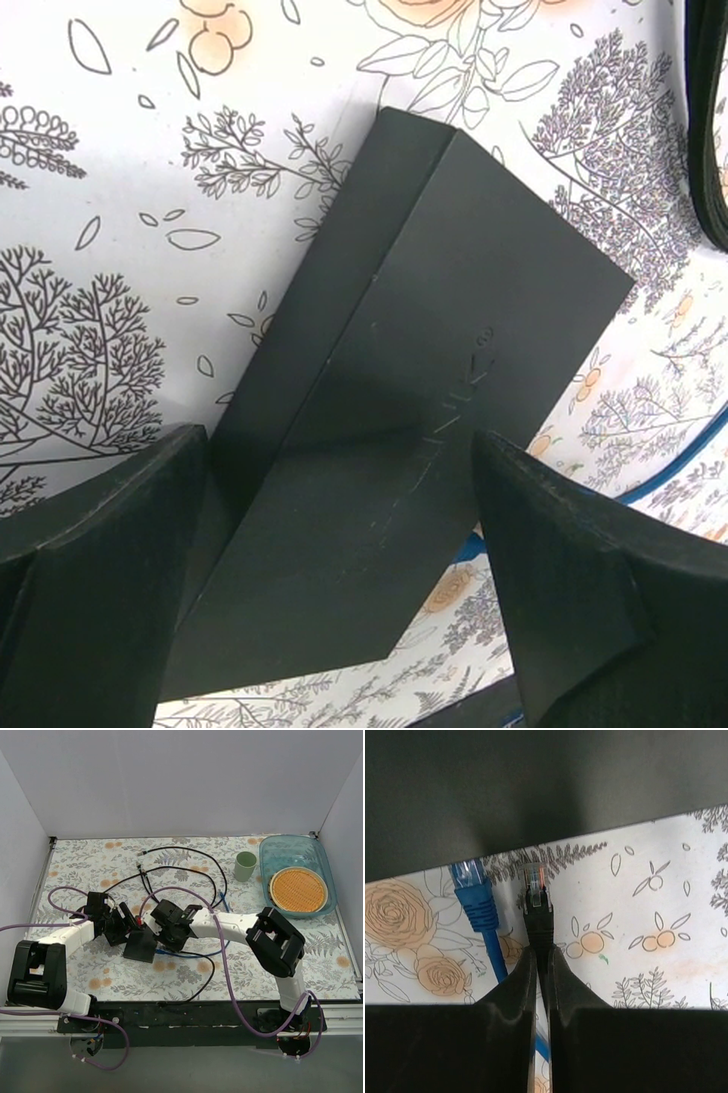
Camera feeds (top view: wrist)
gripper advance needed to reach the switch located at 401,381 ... 0.8 centimeters
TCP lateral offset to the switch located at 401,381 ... right by 1.5 centimeters
